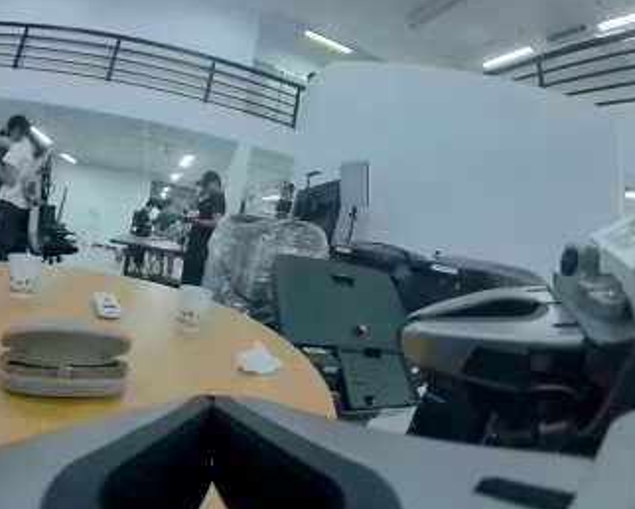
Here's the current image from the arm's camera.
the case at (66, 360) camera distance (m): 0.26
